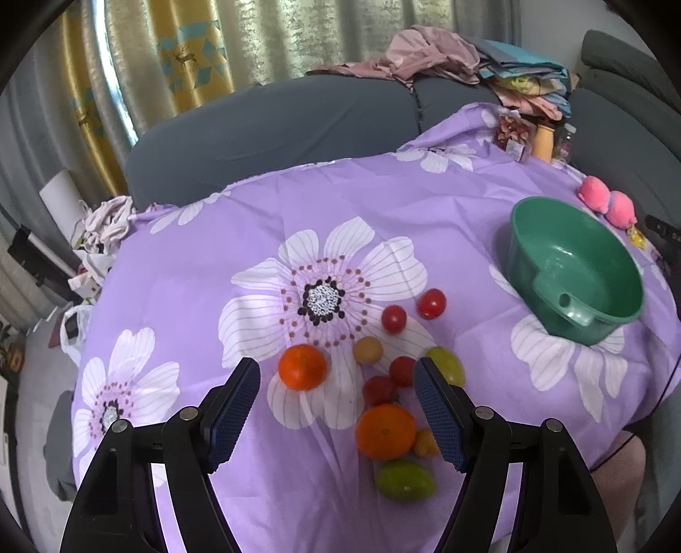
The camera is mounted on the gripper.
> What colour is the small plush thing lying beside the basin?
Pink
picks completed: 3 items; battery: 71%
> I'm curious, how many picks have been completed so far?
3 items
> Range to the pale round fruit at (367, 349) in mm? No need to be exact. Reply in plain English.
Its depth is about 227 mm.
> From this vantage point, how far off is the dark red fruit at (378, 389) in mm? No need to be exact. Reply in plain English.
Close to 197 mm.
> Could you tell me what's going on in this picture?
A two-fingered gripper reaches over a flowered purple cloth where assorted small fruits are scattered near a green basin, with a dark sofa and curtains behind.
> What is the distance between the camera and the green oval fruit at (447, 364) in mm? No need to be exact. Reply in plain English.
The camera is 193 mm from the green oval fruit at (447, 364).
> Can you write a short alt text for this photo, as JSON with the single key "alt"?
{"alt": "Gripper jaws above colourful fruits on a purple floral cloth, with a green basin to the right"}
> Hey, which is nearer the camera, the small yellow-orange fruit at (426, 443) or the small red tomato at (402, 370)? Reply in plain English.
The small yellow-orange fruit, it seems.
